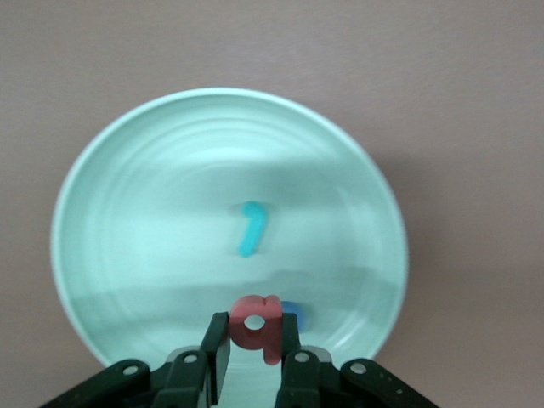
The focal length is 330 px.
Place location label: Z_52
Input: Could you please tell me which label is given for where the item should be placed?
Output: The label for the place location is Z_52.
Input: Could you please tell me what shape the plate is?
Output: The plate is round.
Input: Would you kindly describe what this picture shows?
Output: A black two-fingered gripper holds a small reddish-pink piece with a hole in it over a pale mint-green plate, which has a small turquoise curved piece on it and sits on a plain brownish surface.
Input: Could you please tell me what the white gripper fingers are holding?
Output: The fingers are black, holding a reddish-pink piece.
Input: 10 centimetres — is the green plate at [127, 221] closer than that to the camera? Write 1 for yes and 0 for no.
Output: 0
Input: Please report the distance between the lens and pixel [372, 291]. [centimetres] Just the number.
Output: 19.3
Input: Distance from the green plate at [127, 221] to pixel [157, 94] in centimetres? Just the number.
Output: 7.7
